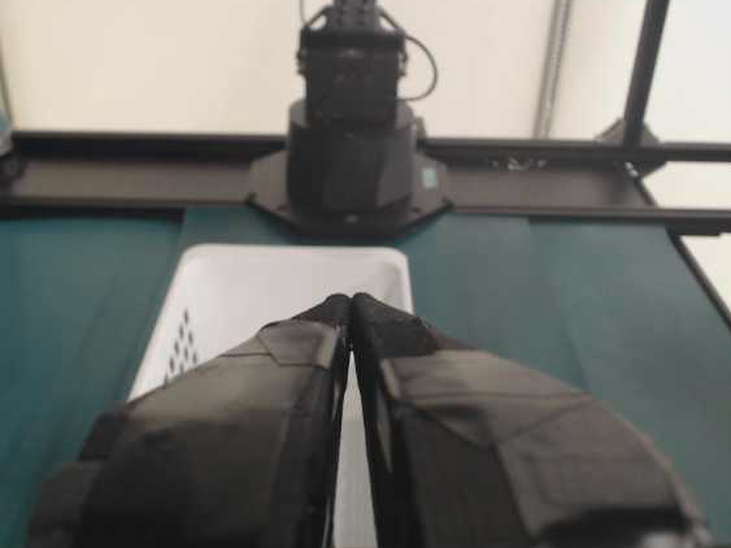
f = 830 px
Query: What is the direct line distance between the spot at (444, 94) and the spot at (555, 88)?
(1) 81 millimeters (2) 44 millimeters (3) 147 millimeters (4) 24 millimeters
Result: 3
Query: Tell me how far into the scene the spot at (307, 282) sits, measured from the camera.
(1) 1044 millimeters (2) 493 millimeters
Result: 2
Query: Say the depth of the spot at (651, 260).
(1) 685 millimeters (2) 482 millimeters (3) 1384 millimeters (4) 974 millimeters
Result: 1
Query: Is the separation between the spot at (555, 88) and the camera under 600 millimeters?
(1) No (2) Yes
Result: 1
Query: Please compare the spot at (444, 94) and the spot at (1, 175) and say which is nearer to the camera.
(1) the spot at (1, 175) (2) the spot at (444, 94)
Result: 1
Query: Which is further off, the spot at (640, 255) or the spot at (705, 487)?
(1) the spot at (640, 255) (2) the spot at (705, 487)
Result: 1
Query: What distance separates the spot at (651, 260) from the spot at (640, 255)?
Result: 10 millimeters
